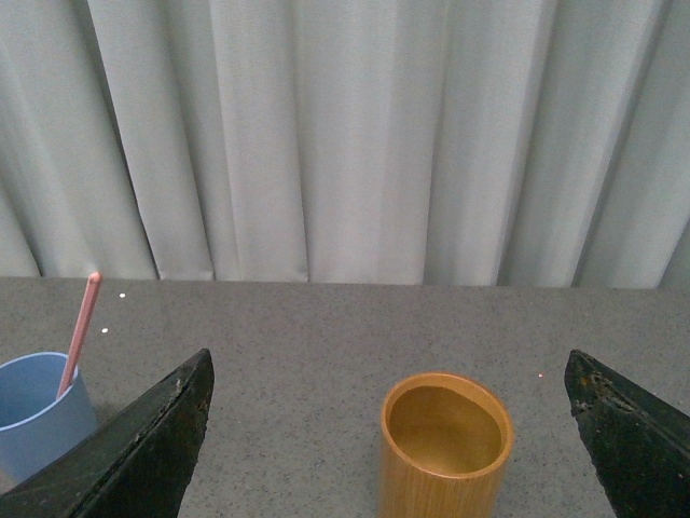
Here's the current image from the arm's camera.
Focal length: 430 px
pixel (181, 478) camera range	0.08m
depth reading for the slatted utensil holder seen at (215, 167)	Not in the image
